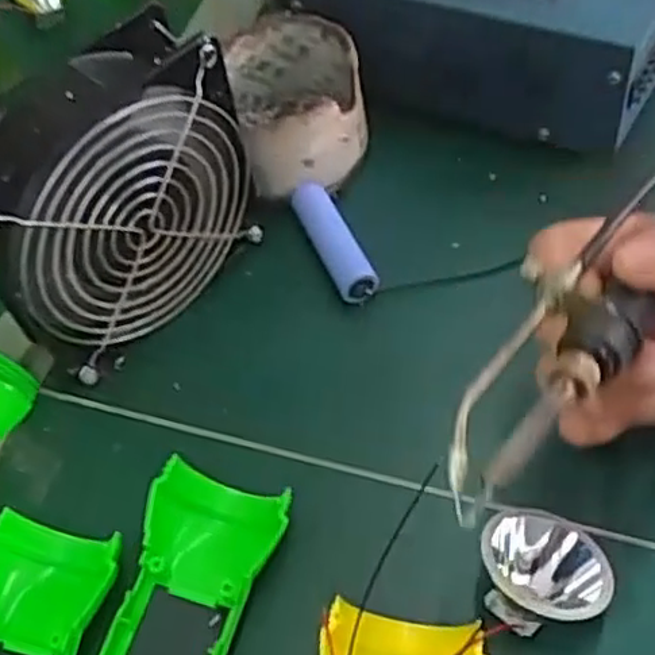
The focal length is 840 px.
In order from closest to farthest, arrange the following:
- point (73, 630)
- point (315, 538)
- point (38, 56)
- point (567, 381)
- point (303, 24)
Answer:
1. point (567, 381)
2. point (73, 630)
3. point (315, 538)
4. point (303, 24)
5. point (38, 56)

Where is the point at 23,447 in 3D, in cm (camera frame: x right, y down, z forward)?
(-13.3, 5.3, 36.1)

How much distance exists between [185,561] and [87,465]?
7.3 centimetres

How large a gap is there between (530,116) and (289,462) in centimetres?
20.6

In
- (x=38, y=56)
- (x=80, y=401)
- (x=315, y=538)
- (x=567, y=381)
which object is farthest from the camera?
(x=38, y=56)

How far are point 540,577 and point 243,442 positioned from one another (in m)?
0.130

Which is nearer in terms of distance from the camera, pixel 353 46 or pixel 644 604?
pixel 644 604

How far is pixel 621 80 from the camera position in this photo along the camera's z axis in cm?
37.2

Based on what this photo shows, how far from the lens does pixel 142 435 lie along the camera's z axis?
0.361m

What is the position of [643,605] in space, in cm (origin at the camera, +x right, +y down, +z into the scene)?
(11.0, 9.7, 29.5)

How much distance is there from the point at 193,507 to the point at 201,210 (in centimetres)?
12.9

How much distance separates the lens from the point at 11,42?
541 mm

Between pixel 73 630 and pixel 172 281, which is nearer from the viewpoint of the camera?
pixel 73 630

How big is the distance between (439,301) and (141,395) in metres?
0.141

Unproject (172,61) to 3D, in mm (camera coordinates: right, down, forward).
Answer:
(-57, -98, 311)

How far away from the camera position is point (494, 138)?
1.421 feet

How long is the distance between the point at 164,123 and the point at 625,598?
0.241 metres

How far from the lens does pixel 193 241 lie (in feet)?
1.220

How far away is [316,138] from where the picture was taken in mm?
395

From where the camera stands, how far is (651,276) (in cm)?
25.6

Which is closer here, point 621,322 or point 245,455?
point 621,322

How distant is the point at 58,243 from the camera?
0.315 metres

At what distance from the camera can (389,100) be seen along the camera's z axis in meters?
0.446
